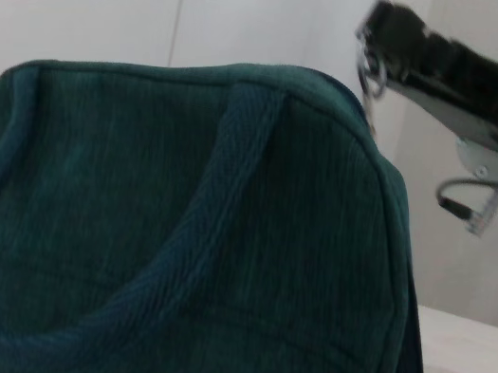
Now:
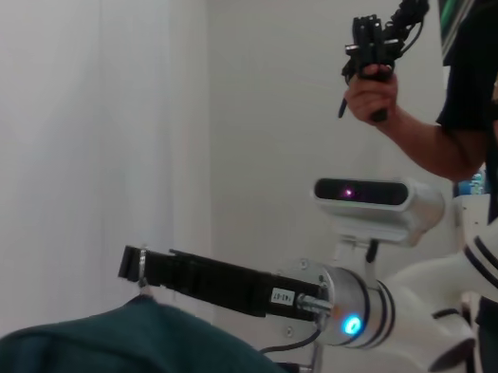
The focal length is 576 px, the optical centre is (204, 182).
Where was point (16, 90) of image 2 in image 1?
out of view
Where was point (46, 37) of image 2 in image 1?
out of view
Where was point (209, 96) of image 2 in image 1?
out of view
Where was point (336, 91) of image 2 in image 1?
out of view
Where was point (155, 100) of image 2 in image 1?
out of view
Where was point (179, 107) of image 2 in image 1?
out of view
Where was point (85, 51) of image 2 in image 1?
out of view
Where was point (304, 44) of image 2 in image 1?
out of view
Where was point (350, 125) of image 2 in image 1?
out of view
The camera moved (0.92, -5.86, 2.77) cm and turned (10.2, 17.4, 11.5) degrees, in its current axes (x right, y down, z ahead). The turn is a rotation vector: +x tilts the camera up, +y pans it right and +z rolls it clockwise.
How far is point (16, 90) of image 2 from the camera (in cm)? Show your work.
Same point in image 1: out of view, so can't triangulate
Depth ≈ 74.3 cm
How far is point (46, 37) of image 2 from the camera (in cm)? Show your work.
Same point in image 1: out of view, so can't triangulate
Depth ≈ 82.1 cm
